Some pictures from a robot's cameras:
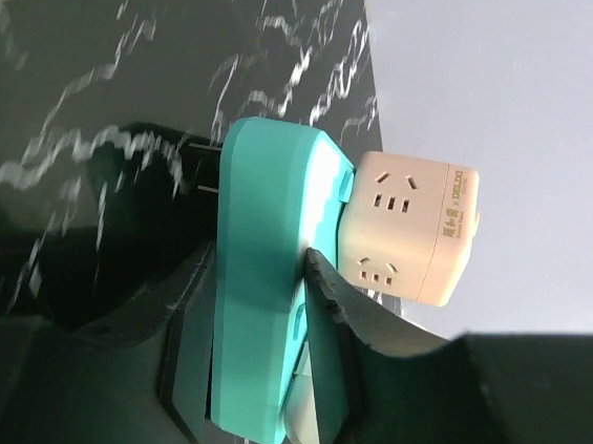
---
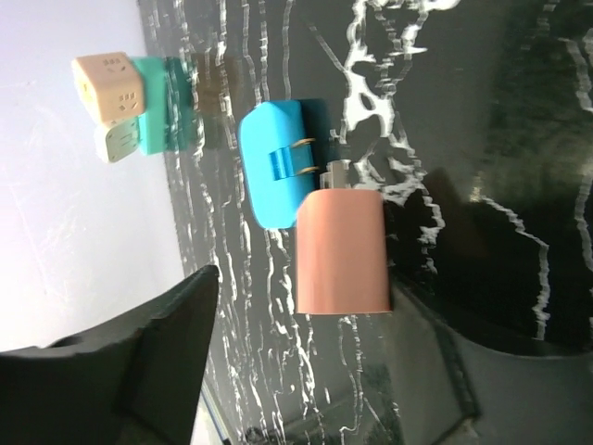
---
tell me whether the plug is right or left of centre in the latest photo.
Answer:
left
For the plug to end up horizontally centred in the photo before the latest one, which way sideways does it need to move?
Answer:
left
